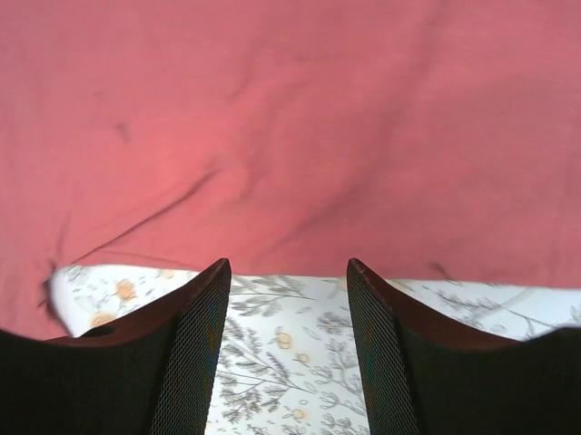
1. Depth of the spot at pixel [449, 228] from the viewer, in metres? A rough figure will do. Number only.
0.20
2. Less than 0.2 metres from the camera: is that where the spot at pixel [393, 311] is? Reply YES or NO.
YES
